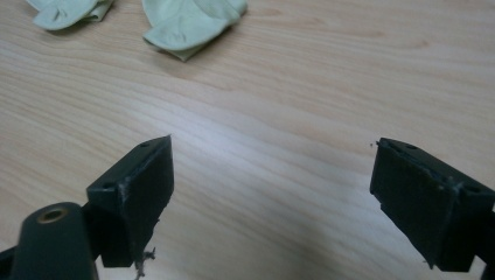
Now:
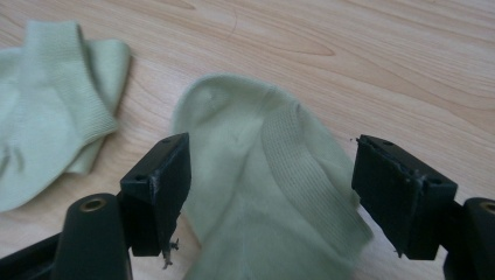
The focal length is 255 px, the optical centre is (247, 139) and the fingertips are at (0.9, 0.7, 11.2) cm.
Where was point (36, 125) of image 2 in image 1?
out of view
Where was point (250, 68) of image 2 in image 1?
out of view
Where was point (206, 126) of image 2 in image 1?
out of view
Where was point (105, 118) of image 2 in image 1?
out of view
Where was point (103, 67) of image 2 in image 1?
out of view
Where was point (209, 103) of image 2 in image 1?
out of view
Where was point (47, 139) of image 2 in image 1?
[79, 0]
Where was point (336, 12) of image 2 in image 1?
out of view
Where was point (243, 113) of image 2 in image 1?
out of view
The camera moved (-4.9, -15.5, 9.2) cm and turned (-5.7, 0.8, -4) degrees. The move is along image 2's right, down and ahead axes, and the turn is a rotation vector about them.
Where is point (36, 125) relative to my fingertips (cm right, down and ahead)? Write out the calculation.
Match in image 1: out of view, so can't triangulate
Depth by eye ≈ 12.2 cm
Right of the camera = (x − centre x) × depth ÷ focal length = (36 − 247) × 12.2 ÷ 255 = -10.1 cm
Down from the camera = (y − centre y) × depth ÷ focal length = (125 − 139) × 12.2 ÷ 255 = -0.7 cm
From the fingertips = (right, down, depth) − fingertips = (-10.1, -0.7, 12.2) − (0.9, 0.7, 11.2) = (-11.0, -1.4, 1.0) cm
Between the fingers? no
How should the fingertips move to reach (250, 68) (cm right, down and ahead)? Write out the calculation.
Match in image 1: out of view, so can't triangulate
Depth by eye ≈ 15.0 cm
Right of the camera = (x − centre x) × depth ÷ focal length = (250 − 247) × 15.0 ÷ 255 = 0.2 cm
Down from the camera = (y − centre y) × depth ÷ focal length = (68 − 139) × 15.0 ÷ 255 = -4.2 cm
From the fingertips = (right, down, depth) − fingertips = (0.2, -4.2, 15.0) − (0.9, 0.7, 11.2) = (-0.7, -4.9, 3.8) cm
Between the fingers? no
